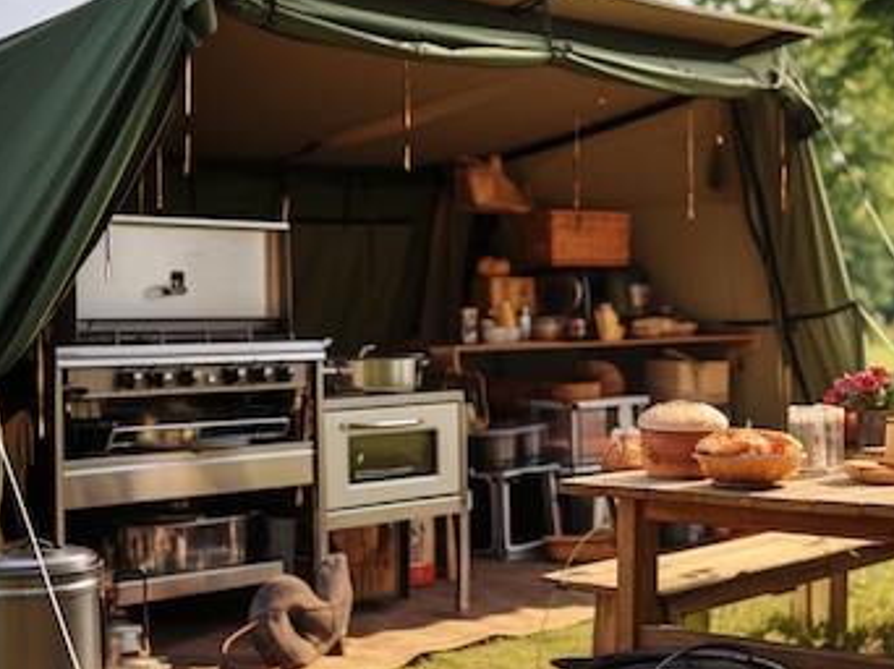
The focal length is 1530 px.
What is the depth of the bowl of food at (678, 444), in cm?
443.0
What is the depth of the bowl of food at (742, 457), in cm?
416.8
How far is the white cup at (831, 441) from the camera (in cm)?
456.2
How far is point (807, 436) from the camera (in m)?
4.539
